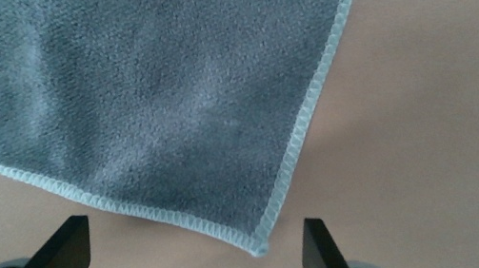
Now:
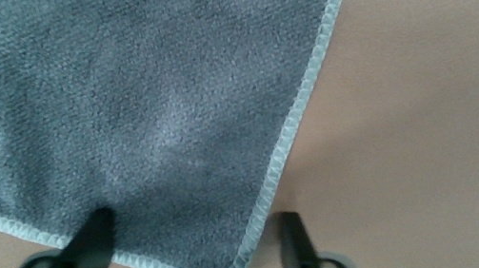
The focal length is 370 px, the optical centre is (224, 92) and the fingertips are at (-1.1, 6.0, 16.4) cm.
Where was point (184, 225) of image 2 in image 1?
[217, 181]
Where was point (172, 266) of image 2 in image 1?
[206, 219]
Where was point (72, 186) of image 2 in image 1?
[115, 149]
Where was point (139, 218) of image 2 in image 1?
[176, 175]
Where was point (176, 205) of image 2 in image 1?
[210, 163]
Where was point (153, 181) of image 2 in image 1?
[192, 141]
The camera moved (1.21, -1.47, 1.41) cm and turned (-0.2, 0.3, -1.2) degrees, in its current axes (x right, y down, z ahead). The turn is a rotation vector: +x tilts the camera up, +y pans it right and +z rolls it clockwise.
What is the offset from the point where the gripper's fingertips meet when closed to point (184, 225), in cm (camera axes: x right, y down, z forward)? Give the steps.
In image 1: (217, 181)
Lens distortion: small
With the camera's turn undone = (217, 181) rotated by (0.2, -0.3, 1.2) degrees = (213, 179)
Parallax in y = 179 − 225 = -46 px
Pixels from centre = 179 − 92 = 87 px
Depth = (focal length × move down − pixels from centre × move ahead) ÷ parallax = (370 × (-1.47) − 87 × 1.41) ÷ (-46) = (-543.9 − 122.67) ÷ (-46) = -666.57 ÷ (-46) = 14.5 cm
Right of the camera = (x − centre x) × depth ÷ focal length = (184 − 224) × 14.5 ÷ 370 = -1.6 cm
Down from the camera = (y − centre y) × depth ÷ focal length = (225 − 92) × 14.5 ÷ 370 = 5.2 cm
From the fingertips = (right, down, depth) − fingertips = (-1.6, 5.2, 14.5) − (-1.1, 6.0, 16.4) = (-0.5, -0.8, -1.9) cm
Would the fingertips close on that exact spot? yes
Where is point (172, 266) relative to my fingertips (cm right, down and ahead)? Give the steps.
In image 1: (206, 219)
Lens distortion: small
With the camera's turn undone = (206, 219) rotated by (0.2, -0.3, 1.2) degrees = (201, 217)
Parallax in y = 217 − 266 = -49 px
Pixels from centre = 217 − 92 = 125 px
Depth = (focal length × move down − pixels from centre × move ahead) ÷ parallax = (370 × (-1.47) − 125 × 1.41) ÷ (-49) = (-543.9 − 176.25) ÷ (-49) = -720.15 ÷ (-49) = 14.7 cm
Right of the camera = (x − centre x) × depth ÷ focal length = (172 − 224) × 14.7 ÷ 370 = -2.1 cm
Down from the camera = (y − centre y) × depth ÷ focal length = (266 − 92) × 14.7 ÷ 370 = 6.9 cm
From the fingertips = (right, down, depth) − fingertips = (-2.1, 6.9, 14.7) − (-1.1, 6.0, 16.4) = (-1.0, 0.9, -1.7) cm
Would the fingertips close on that exact spot? yes
